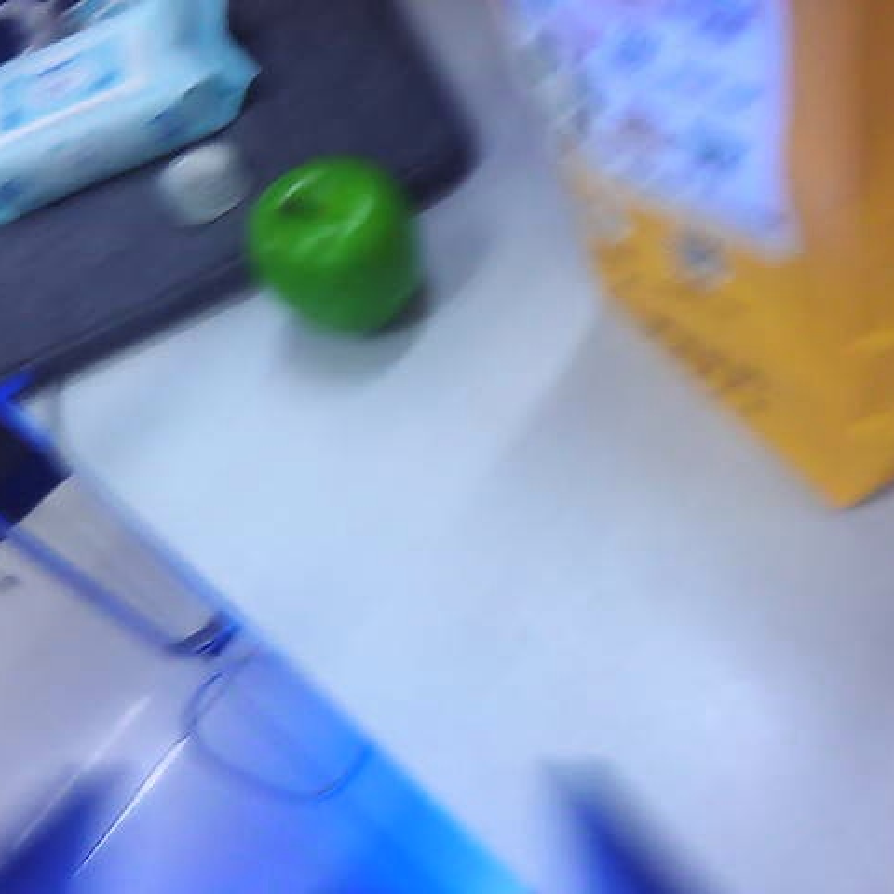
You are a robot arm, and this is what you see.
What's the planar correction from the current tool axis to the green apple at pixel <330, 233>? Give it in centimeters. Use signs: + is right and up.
-3.7, -3.6

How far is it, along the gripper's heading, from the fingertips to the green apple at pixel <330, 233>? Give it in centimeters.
30.9

